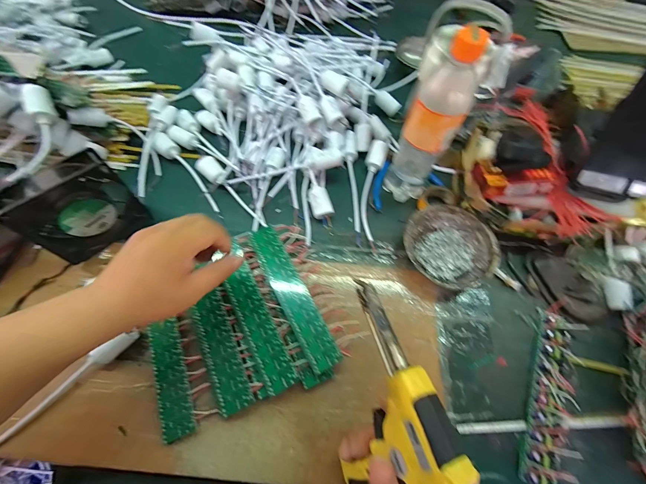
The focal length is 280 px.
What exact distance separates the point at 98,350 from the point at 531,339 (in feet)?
1.800

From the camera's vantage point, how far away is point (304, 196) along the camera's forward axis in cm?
45.0

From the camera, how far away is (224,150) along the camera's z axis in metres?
0.467

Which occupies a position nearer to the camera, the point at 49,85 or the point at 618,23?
the point at 49,85

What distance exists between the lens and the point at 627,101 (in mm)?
306

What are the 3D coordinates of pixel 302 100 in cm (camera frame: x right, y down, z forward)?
(-3.4, -23.8, 46.1)

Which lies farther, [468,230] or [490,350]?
[468,230]

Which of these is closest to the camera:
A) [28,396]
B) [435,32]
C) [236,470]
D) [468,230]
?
[28,396]

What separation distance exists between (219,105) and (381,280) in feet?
1.400

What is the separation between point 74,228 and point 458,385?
1.729ft

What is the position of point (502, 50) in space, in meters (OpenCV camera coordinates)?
(0.283, -0.303, 0.436)

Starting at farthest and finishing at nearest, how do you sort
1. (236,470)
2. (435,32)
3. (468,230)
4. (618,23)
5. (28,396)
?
(618,23) > (468,230) > (435,32) > (236,470) > (28,396)

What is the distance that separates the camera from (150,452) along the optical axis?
0.997 ft

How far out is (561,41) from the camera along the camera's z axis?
0.699 m

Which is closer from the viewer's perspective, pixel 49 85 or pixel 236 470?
pixel 236 470

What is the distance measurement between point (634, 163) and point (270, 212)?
47.9 centimetres

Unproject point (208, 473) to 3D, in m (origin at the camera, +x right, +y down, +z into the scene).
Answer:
(-0.124, 0.250, 0.298)

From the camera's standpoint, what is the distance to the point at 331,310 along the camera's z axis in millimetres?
367

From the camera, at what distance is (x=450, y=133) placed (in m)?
0.335

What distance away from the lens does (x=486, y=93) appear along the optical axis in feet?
1.559

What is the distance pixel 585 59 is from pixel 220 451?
1.040m

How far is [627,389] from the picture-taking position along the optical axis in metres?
0.332

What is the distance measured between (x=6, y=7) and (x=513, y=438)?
1.153m
